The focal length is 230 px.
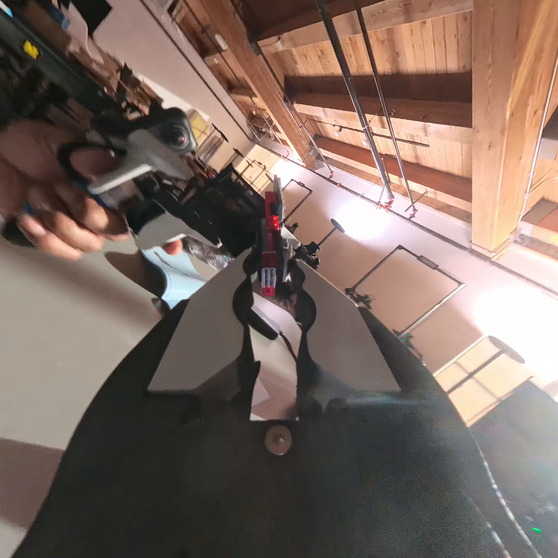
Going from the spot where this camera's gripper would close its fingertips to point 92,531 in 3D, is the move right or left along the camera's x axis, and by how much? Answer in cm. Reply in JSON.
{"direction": "left", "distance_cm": 2.9}

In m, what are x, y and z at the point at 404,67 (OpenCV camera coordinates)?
(1.547, -2.605, 2.889)

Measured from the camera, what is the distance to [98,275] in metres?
0.300

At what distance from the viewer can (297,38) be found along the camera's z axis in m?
3.457

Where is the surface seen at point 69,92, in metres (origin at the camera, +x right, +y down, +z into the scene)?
(-1.086, -0.964, 1.212)

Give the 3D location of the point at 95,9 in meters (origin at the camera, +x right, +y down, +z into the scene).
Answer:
(-2.014, -2.967, 2.574)

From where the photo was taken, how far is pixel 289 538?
39 mm

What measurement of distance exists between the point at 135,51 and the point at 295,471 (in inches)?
280.64

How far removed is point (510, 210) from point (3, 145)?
3839 mm

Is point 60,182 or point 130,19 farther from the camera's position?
point 130,19

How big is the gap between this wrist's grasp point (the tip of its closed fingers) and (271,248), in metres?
0.015

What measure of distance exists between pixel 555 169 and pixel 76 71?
413.5cm

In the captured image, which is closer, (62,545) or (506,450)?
(62,545)

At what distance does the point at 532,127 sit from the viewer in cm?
194.1

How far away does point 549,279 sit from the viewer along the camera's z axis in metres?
2.962

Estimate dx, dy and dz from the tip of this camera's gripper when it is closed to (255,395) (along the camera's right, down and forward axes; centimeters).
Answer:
(-3.5, 19.1, 20.2)

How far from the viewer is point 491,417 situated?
257.4 cm

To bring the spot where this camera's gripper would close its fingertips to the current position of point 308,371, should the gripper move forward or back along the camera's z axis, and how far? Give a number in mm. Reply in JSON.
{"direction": "back", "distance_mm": 81}

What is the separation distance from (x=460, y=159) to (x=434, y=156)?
0.424 metres

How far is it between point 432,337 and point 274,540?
417.3cm

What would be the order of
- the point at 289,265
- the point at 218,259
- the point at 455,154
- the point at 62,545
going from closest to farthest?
the point at 62,545 → the point at 289,265 → the point at 218,259 → the point at 455,154

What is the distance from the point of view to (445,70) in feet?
8.365

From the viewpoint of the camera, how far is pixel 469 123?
2.496 meters

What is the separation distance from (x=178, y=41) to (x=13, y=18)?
561.8 centimetres

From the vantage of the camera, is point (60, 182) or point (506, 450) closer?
point (60, 182)

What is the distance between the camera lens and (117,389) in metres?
0.063

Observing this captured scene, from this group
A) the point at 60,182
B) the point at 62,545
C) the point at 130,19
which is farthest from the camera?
the point at 130,19
